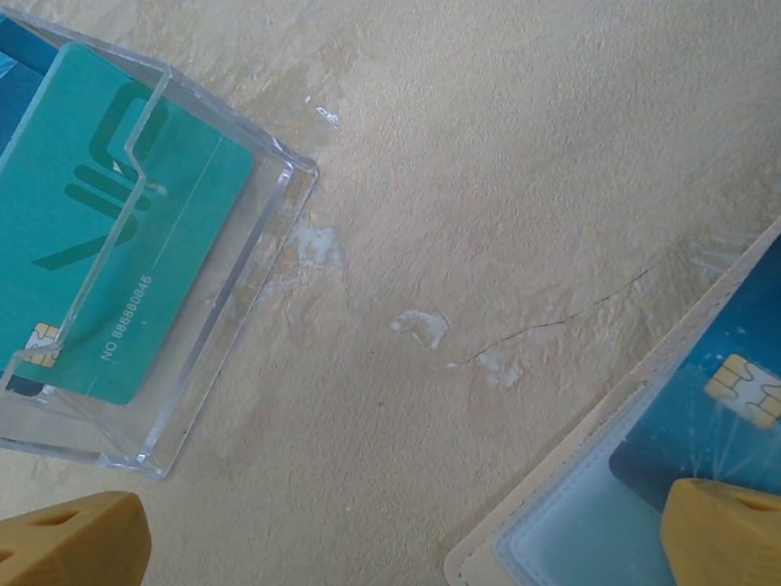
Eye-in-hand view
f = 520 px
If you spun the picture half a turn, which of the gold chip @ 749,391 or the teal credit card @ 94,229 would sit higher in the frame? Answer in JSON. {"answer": "the gold chip"}
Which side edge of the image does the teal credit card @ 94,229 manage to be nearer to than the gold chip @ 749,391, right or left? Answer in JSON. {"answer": "left"}
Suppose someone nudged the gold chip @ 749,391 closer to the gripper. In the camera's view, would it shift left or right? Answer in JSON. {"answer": "left"}
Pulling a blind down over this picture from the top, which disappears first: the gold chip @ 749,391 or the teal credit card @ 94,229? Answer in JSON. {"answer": "the teal credit card"}
